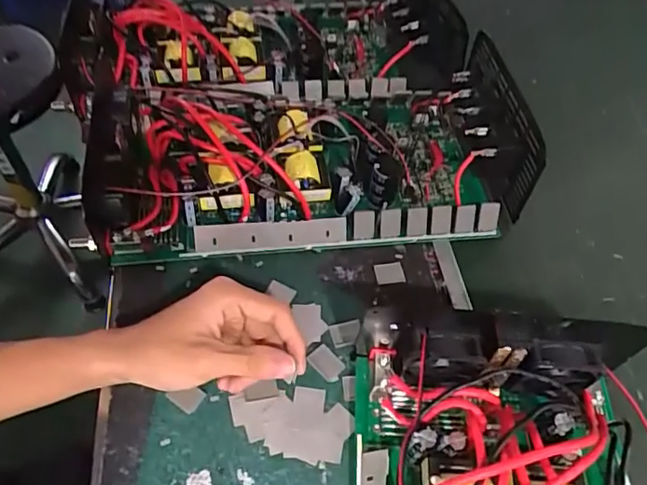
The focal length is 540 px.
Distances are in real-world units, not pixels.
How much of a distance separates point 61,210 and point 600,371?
3.771ft

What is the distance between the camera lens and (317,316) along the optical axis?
0.43m

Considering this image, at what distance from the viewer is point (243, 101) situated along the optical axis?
510mm

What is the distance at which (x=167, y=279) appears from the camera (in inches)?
17.57

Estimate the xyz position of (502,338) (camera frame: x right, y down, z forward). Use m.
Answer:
(0.114, 0.061, 0.345)

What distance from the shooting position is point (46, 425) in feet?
2.07

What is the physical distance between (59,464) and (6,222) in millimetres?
845

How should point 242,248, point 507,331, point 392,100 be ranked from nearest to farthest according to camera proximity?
1. point 507,331
2. point 242,248
3. point 392,100

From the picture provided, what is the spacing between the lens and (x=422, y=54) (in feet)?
1.91

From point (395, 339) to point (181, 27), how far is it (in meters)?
0.38

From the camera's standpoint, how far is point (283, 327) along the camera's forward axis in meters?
0.35

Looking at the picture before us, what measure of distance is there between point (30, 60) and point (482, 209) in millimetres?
813

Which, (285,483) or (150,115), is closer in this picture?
(285,483)

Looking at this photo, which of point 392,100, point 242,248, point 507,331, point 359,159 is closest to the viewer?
point 507,331

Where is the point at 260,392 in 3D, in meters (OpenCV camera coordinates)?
(-0.044, 0.105, 0.381)

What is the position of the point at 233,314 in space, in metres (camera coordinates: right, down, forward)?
(-0.058, 0.047, 0.352)

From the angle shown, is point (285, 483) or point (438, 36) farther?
point (438, 36)

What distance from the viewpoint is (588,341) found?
13.92 inches

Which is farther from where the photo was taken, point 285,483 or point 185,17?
point 185,17

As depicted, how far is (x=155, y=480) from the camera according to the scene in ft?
1.14

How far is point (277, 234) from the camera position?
1.474 feet

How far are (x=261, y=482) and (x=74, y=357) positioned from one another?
0.477 ft

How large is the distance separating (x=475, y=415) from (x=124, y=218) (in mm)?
300
